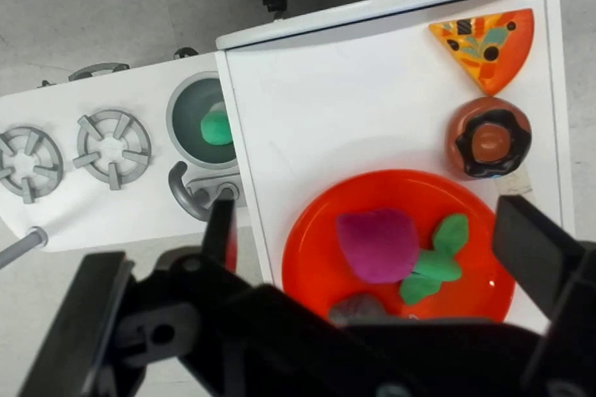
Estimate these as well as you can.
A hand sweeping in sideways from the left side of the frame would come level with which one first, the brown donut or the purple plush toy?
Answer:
the purple plush toy
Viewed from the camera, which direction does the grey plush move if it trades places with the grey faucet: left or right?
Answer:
left
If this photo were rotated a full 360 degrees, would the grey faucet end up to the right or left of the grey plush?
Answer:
left
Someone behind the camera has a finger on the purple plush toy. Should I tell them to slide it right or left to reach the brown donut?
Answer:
right
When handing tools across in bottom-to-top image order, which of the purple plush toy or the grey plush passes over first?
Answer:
the grey plush
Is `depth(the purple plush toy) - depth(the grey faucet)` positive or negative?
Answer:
negative
